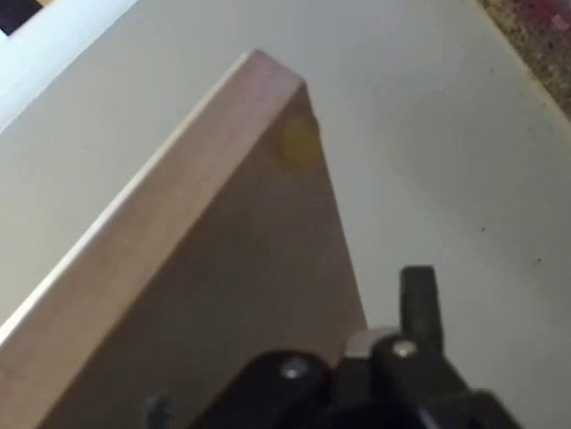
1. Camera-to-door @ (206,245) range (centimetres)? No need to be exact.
Looks like 13 cm.
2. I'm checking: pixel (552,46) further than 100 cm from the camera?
No.
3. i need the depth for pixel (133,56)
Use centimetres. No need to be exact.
Close to 41 cm.
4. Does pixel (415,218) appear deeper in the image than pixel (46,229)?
Yes.
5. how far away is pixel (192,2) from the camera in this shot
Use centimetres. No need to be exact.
That's 44 cm.
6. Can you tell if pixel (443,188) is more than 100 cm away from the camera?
No.
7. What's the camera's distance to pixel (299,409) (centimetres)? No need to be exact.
About 11 cm from the camera.
